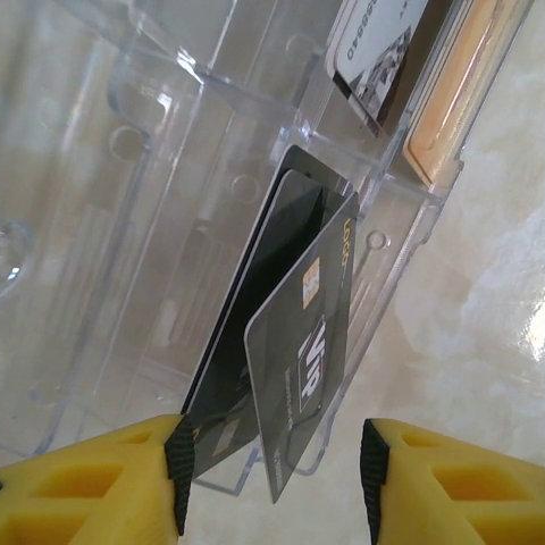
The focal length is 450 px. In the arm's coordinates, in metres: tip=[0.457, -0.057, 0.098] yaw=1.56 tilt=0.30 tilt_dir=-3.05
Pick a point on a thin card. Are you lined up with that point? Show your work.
Thin card: at (298, 332)
Where the gripper would land: (279, 410)
Offset right in the picture ≈ 0.005 m
Offset up in the picture ≈ 0.018 m
Picture right, in the arm's axes = (cos(yaw), sin(yaw)) = (cos(1.56), sin(1.56)) = (0.011, 1.000)
Picture up, in the arm's axes = (-sin(yaw), cos(yaw)) = (-1.000, 0.011)
Move = offset right * picture right + offset up * picture up = 0.005 * (0.011, 1.000) + 0.018 * (-1.000, 0.011) = (-0.018, 0.005) m
Goal = tip + move = (0.457, -0.057) + (-0.018, 0.005) = (0.439, -0.052) m
Distance to move = sqrt((-0.018)^2 + 0.005^2) = 0.019 m
Lined up (within 0.02 m)? 0.019 < 0.02, so yes
